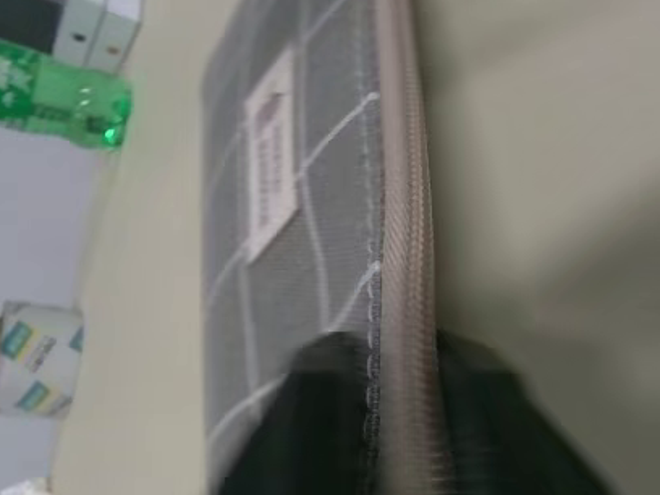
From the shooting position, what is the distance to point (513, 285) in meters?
0.104

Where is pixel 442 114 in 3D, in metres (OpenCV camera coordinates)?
(0.023, -0.027, 0.130)

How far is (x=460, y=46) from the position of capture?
0.133 m

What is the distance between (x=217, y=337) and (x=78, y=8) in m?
0.418

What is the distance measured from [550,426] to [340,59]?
99 millimetres

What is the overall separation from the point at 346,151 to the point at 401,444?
0.068 meters

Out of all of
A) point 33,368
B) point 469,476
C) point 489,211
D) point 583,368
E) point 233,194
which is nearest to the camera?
point 469,476

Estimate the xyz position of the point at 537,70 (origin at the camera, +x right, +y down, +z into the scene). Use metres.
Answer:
(0.037, -0.031, 0.115)

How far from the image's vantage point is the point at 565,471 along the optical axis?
0.067m

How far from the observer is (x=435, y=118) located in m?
0.132

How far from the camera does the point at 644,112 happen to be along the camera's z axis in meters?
0.094

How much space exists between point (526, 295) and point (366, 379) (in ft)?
0.118

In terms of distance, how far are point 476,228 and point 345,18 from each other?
0.208ft

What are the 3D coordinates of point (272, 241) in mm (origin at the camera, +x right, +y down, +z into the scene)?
(-14, -1, 156)

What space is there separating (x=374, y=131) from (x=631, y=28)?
1.81 inches

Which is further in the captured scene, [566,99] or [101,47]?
[101,47]

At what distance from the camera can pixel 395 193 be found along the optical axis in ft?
0.367

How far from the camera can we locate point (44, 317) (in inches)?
18.91

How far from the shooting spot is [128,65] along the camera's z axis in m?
0.524

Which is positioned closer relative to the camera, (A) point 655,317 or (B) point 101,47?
(A) point 655,317

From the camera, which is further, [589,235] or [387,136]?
[387,136]

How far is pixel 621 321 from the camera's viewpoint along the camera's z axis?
0.088 m

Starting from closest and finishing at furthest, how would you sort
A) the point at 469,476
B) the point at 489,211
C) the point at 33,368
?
1. the point at 469,476
2. the point at 489,211
3. the point at 33,368
